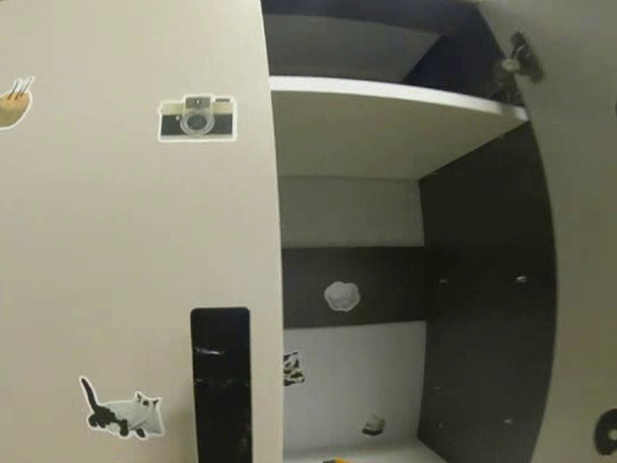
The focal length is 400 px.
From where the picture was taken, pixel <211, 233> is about 22.3 cm away.
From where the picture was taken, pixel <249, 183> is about 23.2 cm away.
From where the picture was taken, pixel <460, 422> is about 43.0 cm away.
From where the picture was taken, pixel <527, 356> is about 32.6 cm away.
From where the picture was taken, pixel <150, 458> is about 19.4 cm away.
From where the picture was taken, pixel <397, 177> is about 56.3 cm away.
